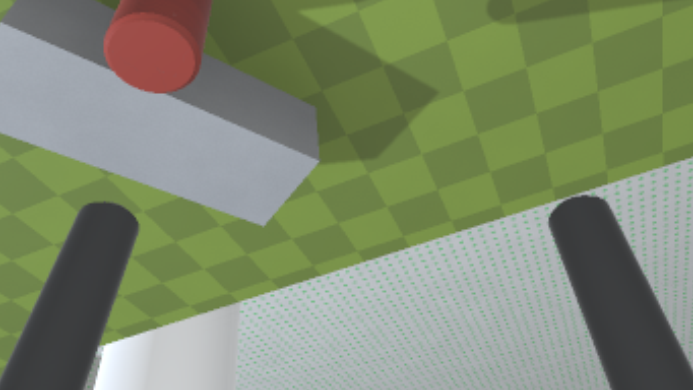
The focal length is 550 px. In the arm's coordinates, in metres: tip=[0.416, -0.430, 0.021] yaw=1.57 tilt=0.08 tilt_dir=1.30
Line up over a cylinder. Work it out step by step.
Cylinder: pixel (159, 25)
Where the gripper would land: (323, 43)
Gap right in the image ≈ -0.040 m
Gap up in the image ≈ 0.029 m
Image right, in the arm's axes = (cos(yaw), sin(yaw)) = (cos(1.57), sin(1.57)) = (0.001, 1.000)
Image up, in the arm's axes = (-sin(yaw), cos(yaw)) = (-1.000, 0.001)
Move = gap right * image right + gap up * image up = -0.040 * (0.001, 1.000) + 0.029 * (-1.000, 0.001) = (-0.029, -0.040) m
Target = tip + move = (0.416, -0.430) + (-0.029, -0.040) = (0.387, -0.470) m
Distance to move = sqrt((-0.029)^2 + (-0.040)^2) = 0.049 m
Lined up to begin with (within 0.02 m)? 0.049 >= 0.02, so no
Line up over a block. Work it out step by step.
Block: pixel (133, 133)
Where the gripper would land: (323, 43)
Gap right in the image ≈ -0.058 m
Gap up in the image ≈ -0.009 m
Image right, in the arm's axes = (cos(yaw), sin(yaw)) = (cos(1.57), sin(1.57)) = (0.001, 1.000)
Image up, in the arm's axes = (-sin(yaw), cos(yaw)) = (-1.000, 0.001)
Move = gap right * image right + gap up * image up = -0.058 * (0.001, 1.000) + (-0.009) * (-1.000, 0.001) = (0.009, -0.058) m
Target = tip + move = (0.416, -0.430) + (0.009, -0.058) = (0.425, -0.488) m
Distance to move = sqrt(0.009^2 + (-0.058)^2) = 0.059 m
Lined up to begin with (within 0.02 m)? 0.059 >= 0.02, so no
